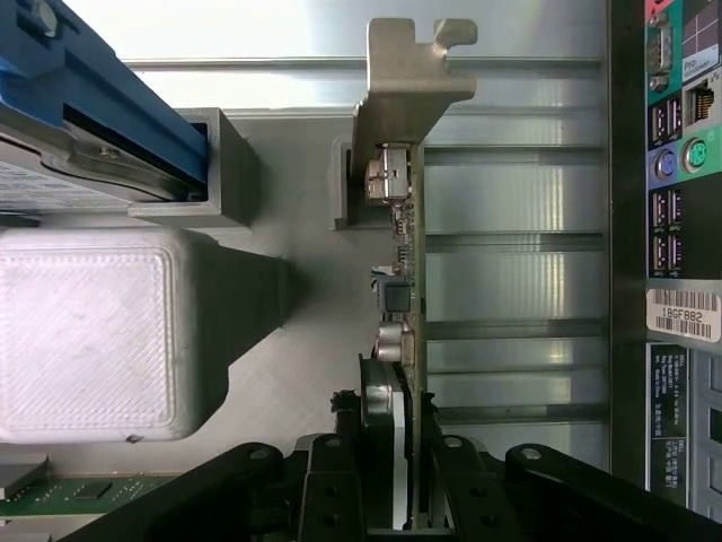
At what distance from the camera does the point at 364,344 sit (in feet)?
0.646

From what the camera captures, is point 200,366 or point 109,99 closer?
point 200,366

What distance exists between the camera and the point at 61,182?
11.9 centimetres

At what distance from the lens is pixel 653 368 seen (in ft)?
0.615

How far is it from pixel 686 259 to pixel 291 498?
0.535ft

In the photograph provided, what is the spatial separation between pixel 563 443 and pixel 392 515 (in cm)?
11.9

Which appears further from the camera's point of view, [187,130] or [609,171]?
[609,171]

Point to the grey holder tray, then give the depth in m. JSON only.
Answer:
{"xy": [282, 226], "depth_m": 0.195}

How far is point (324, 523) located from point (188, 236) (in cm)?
5.2

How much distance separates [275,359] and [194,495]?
112 millimetres

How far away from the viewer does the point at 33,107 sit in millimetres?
72

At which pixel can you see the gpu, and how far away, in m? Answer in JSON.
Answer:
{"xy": [413, 243], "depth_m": 0.129}

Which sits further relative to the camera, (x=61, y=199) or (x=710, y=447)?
(x=710, y=447)

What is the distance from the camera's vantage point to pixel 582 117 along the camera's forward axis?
7.89 inches

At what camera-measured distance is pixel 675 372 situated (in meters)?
0.187

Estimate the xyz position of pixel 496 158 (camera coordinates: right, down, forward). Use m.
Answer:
(0.062, -0.053, 0.201)

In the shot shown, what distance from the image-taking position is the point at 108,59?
9.2cm

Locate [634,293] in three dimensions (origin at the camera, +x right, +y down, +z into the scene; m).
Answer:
(0.116, 0.007, 0.187)

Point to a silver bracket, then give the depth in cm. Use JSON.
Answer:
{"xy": [406, 79], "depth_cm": 7.6}

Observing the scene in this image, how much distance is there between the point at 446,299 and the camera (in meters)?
0.203
